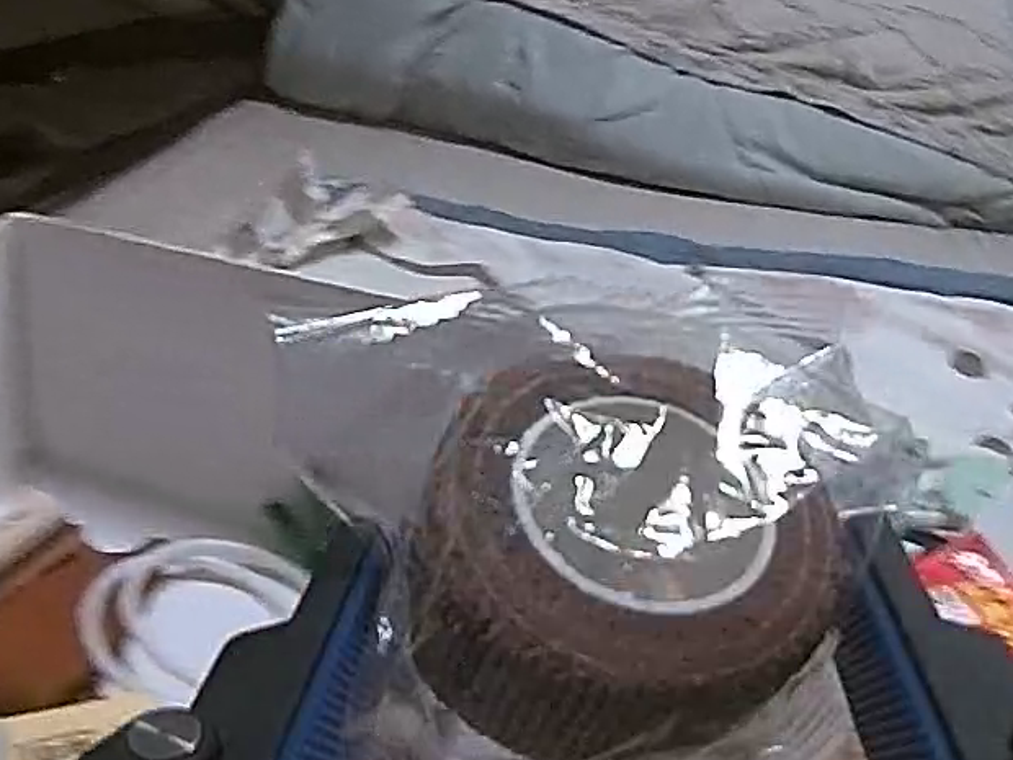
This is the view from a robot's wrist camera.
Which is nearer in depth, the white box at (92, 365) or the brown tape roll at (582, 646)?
brown tape roll
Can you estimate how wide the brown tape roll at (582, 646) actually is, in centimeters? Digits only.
4.3
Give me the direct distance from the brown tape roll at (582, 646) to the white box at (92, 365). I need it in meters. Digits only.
0.343
